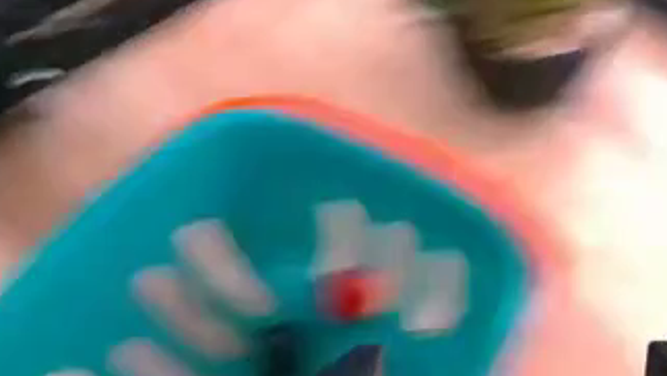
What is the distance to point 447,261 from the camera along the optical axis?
11.89 inches

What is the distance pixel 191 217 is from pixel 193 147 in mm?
33

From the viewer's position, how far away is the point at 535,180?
0.358 m

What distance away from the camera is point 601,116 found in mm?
376

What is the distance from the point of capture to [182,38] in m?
0.460

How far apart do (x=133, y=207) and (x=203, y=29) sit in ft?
0.731

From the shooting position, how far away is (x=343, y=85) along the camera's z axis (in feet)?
1.374

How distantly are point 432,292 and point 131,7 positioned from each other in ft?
0.903

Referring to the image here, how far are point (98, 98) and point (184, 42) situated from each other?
0.063 metres

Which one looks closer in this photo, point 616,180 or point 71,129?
point 616,180

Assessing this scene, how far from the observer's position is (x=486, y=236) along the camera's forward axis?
0.864ft

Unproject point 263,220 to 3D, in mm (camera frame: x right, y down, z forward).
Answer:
(-31, 15, 323)

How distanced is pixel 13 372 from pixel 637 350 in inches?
10.08

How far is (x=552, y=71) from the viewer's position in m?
0.345

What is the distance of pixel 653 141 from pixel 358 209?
0.179 metres

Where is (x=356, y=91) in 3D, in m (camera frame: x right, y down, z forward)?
(0.015, -0.057, 0.414)

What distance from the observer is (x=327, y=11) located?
45.8 centimetres

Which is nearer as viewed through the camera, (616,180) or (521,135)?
(616,180)

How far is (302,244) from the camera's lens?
33.7 centimetres

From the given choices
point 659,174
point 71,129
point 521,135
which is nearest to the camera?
point 659,174

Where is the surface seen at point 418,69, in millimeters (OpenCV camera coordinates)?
(53, -72, 418)

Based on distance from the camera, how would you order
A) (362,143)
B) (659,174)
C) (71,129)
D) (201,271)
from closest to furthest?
(362,143)
(201,271)
(659,174)
(71,129)
